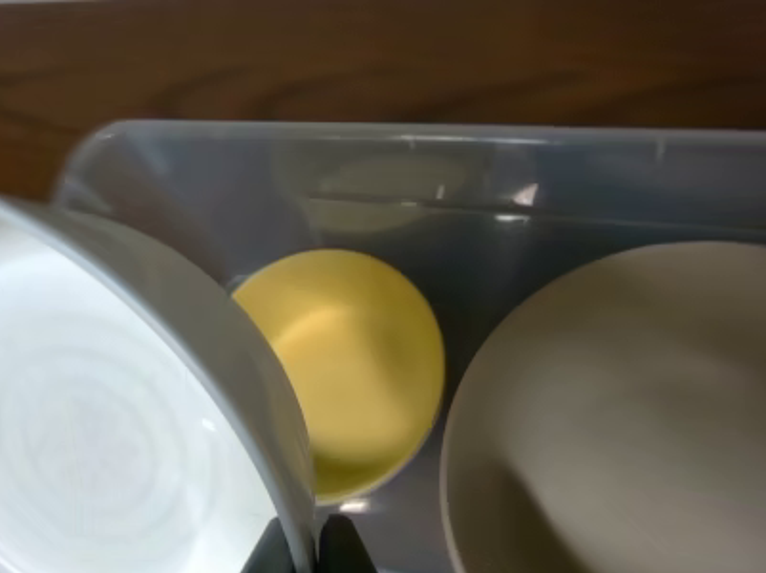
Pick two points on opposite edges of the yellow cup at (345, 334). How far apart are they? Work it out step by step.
True size ≈ 10.8 cm
Edge pixels: (311, 251), (400, 468)
Apparent size = √((400 - 311)² + (468 - 251)²) = 235 px
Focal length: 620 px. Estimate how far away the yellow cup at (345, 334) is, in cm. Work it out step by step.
Distance = focal length · true size / apparent size = 620 · 10.8 / 235 = 28.5 cm
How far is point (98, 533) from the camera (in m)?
0.14
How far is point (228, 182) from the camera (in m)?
0.27
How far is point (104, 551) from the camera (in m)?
0.14
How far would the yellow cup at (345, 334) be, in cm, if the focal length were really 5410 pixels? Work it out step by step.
Distance = focal length · true size / apparent size = 5410 · 10.8 / 235 = 248.6 cm
